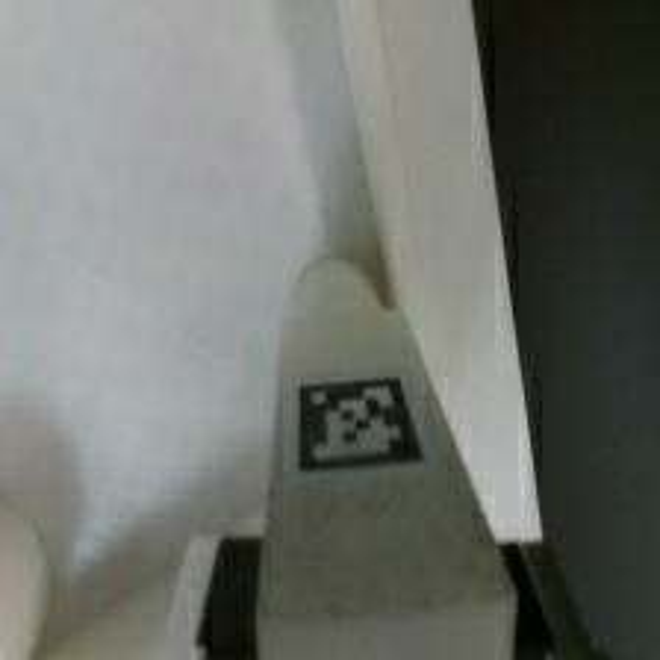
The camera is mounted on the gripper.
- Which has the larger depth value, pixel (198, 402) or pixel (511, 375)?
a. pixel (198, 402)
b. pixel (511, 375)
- a
